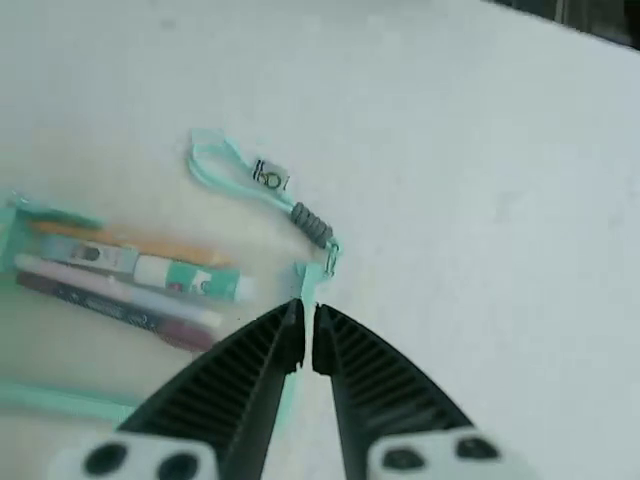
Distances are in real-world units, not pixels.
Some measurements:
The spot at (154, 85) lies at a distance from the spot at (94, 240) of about thirteen centimetres.
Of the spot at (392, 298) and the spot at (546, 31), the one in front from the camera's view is the spot at (392, 298).
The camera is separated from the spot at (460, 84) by forty-one centimetres.
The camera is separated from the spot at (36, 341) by thirty-one centimetres.
